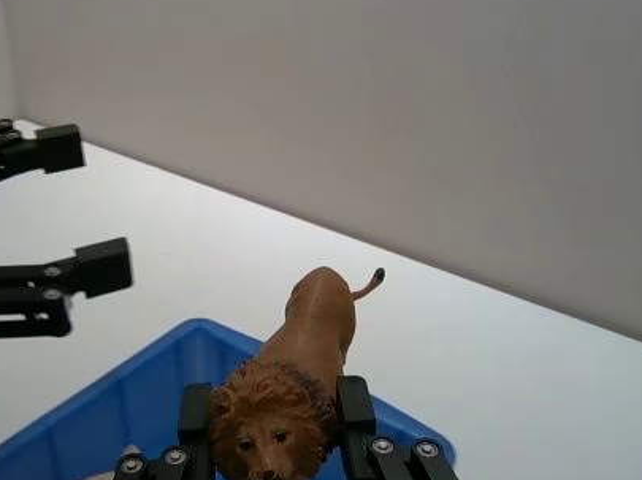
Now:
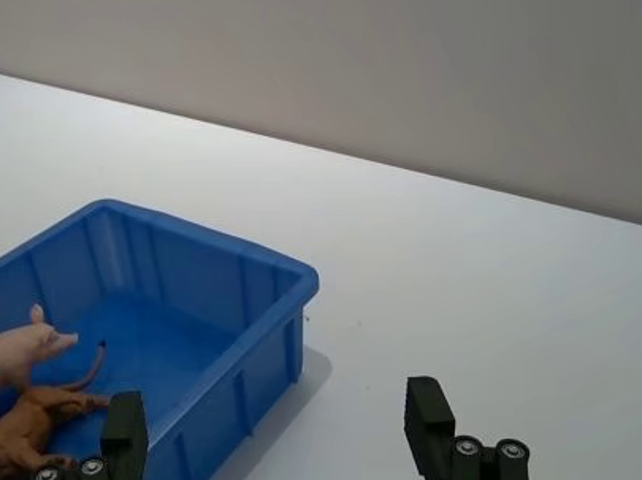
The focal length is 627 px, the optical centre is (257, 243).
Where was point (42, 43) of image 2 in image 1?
[112, 110]
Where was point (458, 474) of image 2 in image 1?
on the gripper
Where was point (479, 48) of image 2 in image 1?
[600, 181]
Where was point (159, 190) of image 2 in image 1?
[236, 290]
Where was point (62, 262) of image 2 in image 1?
[151, 388]
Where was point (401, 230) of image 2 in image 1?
[504, 369]
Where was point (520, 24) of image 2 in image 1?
out of view
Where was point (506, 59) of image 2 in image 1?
[630, 197]
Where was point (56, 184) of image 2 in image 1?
hidden
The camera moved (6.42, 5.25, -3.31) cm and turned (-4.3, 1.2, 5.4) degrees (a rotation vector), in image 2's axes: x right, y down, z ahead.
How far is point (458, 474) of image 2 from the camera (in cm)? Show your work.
In image 1: it moves with the camera, so can't triangulate
Depth ≈ 14.4 cm
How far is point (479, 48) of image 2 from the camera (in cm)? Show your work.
In image 1: (600, 181)
Lens distortion: small
Corrected for the turn = (600, 181) rotated by (4.3, -1.2, -5.4) degrees = (578, 102)
Parallax in x = 578 - 479 = 99 px
Pixels from centre = 578 - 257 = 321 px
Depth = (focal length × move right - pixels from centre × move ahead) / parallax = (627 × 6.42 - 321 × (-3.31)) / 99 = (4025.34 - (-1062.51)) / 99 = 5087.85 / 99 = 51.4 cm
